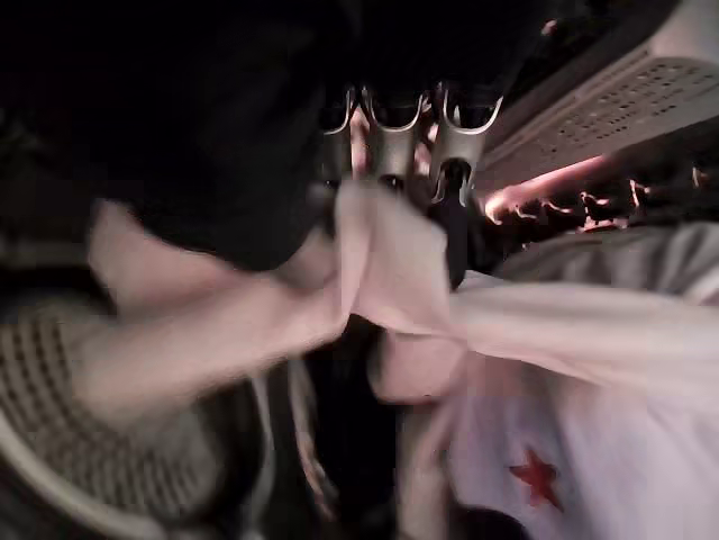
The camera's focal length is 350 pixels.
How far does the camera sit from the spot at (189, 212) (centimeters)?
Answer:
About 7.4 centimeters
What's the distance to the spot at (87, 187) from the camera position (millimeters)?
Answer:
About 64 millimeters
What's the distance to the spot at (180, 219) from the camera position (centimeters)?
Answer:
About 7.6 centimeters
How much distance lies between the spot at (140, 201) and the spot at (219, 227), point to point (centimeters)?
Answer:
About 1.7 centimeters
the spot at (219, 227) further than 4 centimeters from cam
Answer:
Yes
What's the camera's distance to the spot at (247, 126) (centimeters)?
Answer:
About 6.0 centimeters
